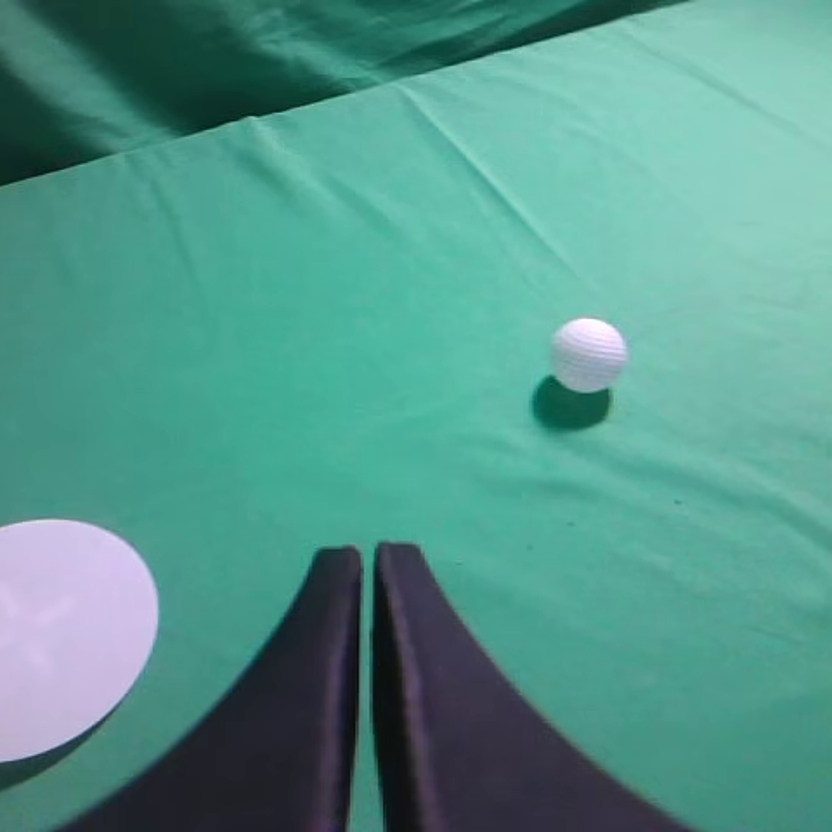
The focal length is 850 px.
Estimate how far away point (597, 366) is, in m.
0.447
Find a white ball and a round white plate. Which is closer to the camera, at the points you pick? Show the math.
White ball: at (588, 347), depth: about 44.5 cm
Round white plate: at (21, 637), depth: about 38.7 cm
Comparison: 38.7 < 44.5
Closer: round white plate
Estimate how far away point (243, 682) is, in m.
0.082
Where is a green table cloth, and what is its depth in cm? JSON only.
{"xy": [245, 345], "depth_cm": 52.1}
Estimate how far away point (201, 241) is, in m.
0.598
